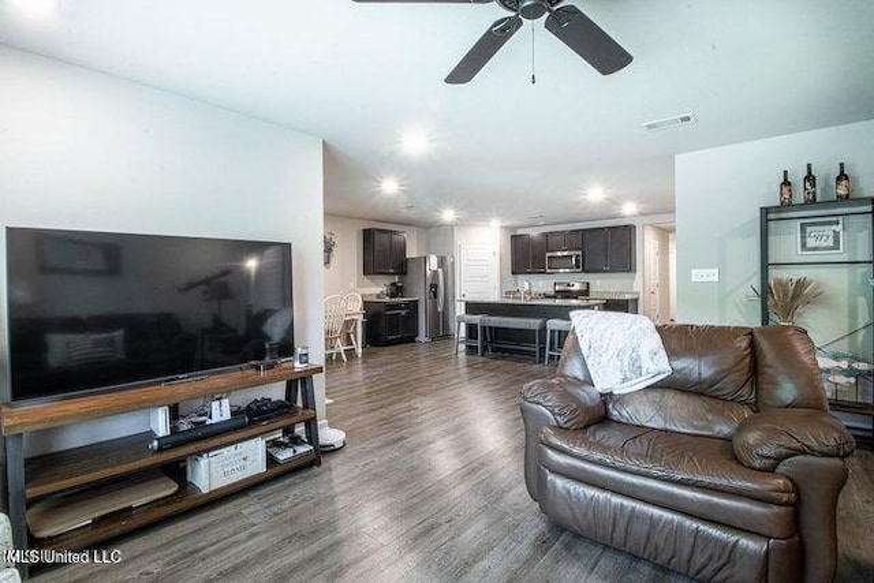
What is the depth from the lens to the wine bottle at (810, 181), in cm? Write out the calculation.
Edge pixels: (809, 163), (810, 203)
Actual size across the view ~ 31.7 cm
Apparent size = sqrt((810 - 809)**2 + (203 - 163)**2) = 40 px
Focal length ~ 420 px
Distance from the camera = focal length * actual size / apparent size = 420 * 31.7 / 40 = 332.9 cm
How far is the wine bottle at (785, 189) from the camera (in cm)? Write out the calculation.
Edge pixels: (785, 169), (785, 205)
Actual size across the view ~ 28.7 cm
Apparent size = 205 - 169 = 36 px
Distance from the camera = focal length * actual size / apparent size = 420 * 28.7 / 36 = 334.8 cm
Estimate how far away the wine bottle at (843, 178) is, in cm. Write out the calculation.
Edge pixels: (841, 162), (843, 199)
Actual size across the view ~ 28.6 cm
Apparent size = sqrt((843 - 841)**2 + (199 - 162)**2) = 37 px
Distance from the camera = focal length * actual size / apparent size = 420 * 28.6 / 37 = 324.6 cm
